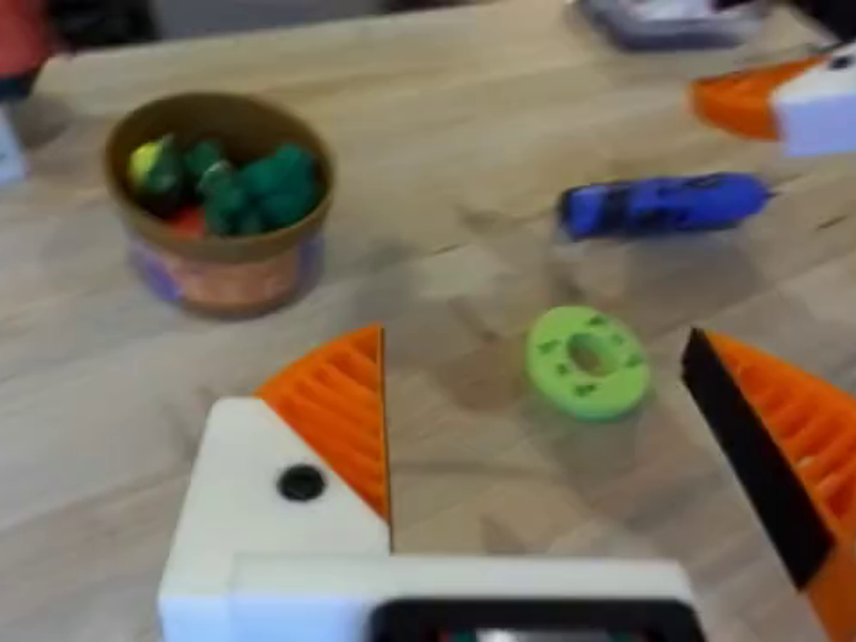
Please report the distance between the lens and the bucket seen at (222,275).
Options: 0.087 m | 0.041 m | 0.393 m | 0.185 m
0.393 m
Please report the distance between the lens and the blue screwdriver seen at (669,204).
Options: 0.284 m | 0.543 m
0.543 m
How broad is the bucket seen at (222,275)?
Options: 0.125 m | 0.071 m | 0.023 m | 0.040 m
0.125 m
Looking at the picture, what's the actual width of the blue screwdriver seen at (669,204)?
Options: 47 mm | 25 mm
47 mm
